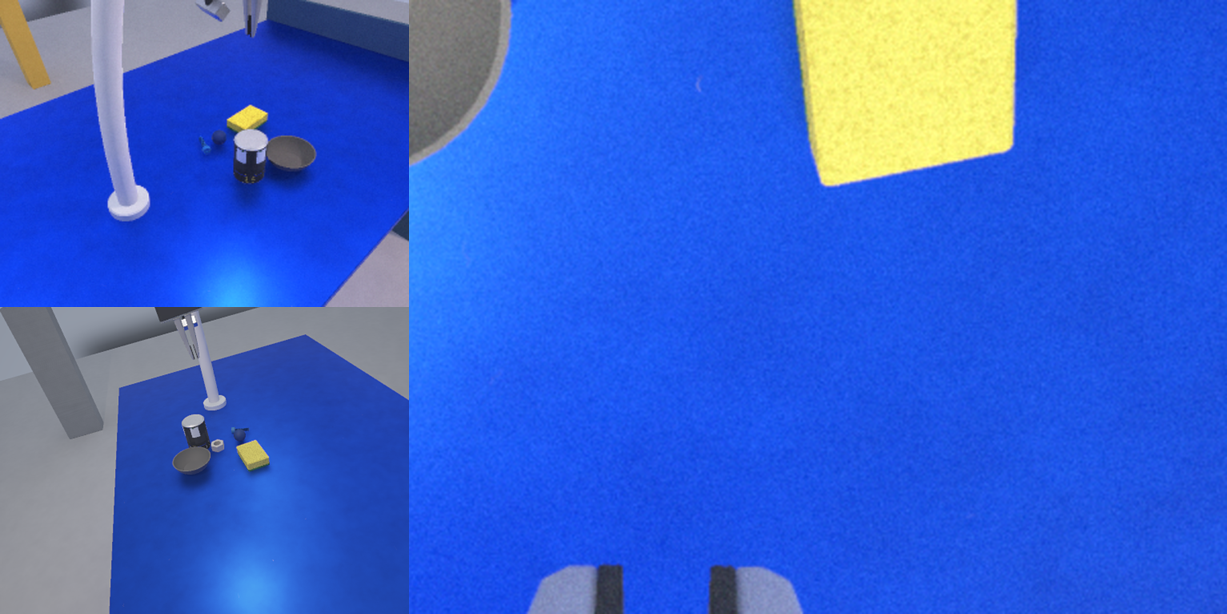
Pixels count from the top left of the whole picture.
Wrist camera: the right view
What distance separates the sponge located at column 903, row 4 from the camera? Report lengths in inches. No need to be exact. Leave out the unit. 15
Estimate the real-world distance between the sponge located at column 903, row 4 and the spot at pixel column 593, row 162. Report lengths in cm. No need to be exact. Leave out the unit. 12
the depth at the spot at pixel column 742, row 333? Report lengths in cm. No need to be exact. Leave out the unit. 49
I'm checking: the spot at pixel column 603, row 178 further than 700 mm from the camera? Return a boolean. false
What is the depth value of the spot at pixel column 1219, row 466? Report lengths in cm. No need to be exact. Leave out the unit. 60
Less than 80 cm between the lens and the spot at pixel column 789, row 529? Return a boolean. true
